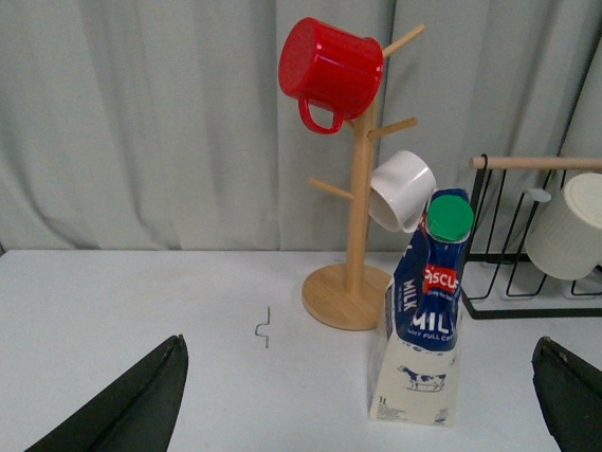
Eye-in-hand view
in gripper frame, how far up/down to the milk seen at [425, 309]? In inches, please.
4.4 down
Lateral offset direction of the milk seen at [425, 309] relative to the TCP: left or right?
right
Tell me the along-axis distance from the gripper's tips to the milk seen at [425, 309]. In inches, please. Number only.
6.1
